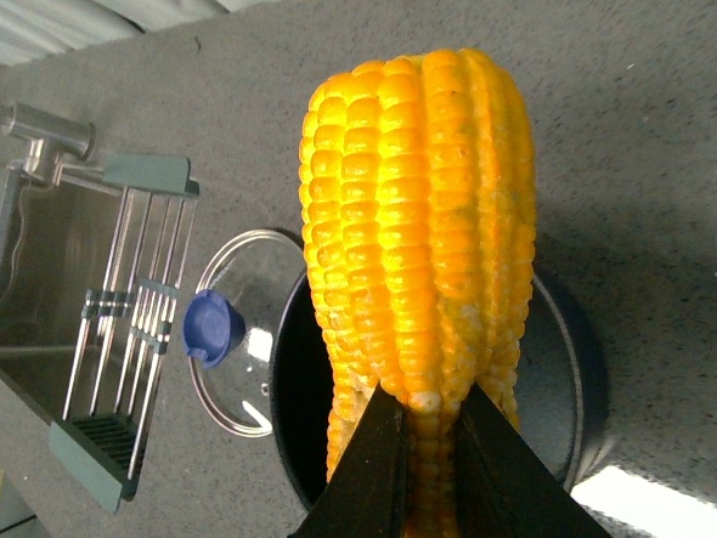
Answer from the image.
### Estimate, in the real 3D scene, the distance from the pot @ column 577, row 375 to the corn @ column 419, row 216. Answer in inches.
It comes to 4.9 inches.

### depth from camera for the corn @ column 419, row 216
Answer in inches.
I'd estimate 3.4 inches.

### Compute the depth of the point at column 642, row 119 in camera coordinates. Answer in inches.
Around 9.8 inches.

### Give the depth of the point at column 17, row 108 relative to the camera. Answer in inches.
Maybe 23.9 inches.

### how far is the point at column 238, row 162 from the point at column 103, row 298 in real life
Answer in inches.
It comes to 11.4 inches.

